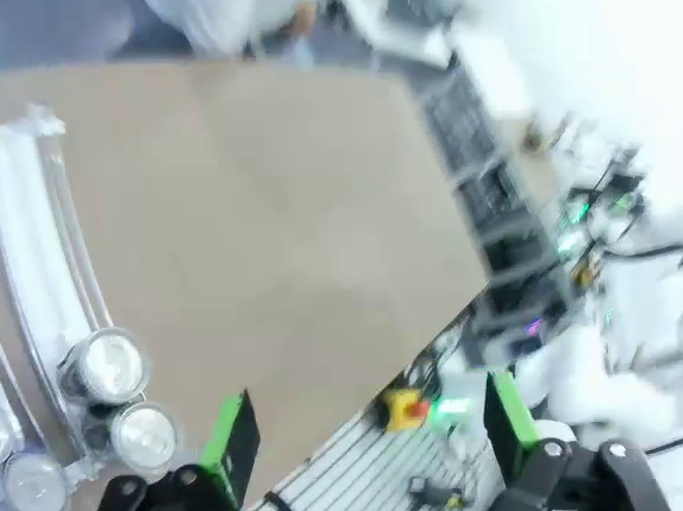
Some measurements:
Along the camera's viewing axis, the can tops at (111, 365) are 27 centimeters out.
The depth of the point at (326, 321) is 64 centimeters.
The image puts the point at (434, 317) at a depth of 85 centimeters.
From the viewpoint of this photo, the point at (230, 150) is 61 centimeters away.
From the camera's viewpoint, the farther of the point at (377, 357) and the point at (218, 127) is the point at (377, 357).
